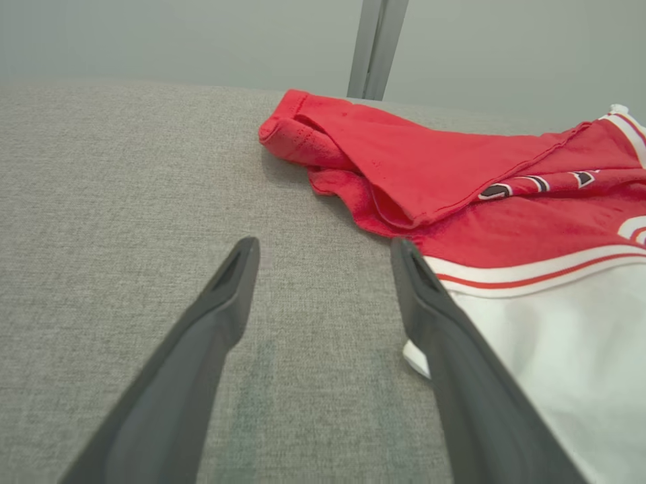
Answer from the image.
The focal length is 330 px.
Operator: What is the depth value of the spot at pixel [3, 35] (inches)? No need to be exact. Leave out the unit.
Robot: 19
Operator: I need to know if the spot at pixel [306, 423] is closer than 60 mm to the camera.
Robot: No.
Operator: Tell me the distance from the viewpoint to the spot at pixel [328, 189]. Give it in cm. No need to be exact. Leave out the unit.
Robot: 19
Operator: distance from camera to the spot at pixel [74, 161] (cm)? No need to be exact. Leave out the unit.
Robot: 20
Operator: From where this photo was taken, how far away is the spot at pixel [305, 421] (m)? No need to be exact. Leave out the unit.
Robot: 0.12
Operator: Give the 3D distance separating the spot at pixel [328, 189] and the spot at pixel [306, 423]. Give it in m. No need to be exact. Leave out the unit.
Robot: 0.12
